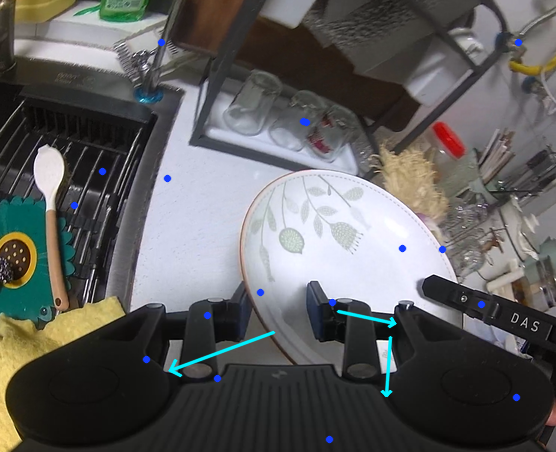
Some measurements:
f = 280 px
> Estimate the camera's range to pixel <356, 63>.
about 27.8 centimetres
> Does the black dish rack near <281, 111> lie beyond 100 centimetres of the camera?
no
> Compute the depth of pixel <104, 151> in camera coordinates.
about 35.6 centimetres
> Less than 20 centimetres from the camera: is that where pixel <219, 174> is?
no
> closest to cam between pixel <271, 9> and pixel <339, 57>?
pixel <271, 9>
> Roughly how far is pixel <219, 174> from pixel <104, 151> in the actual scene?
about 19.7 centimetres
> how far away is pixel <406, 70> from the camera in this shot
about 29.2 centimetres
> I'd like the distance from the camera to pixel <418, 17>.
about 20.9 centimetres
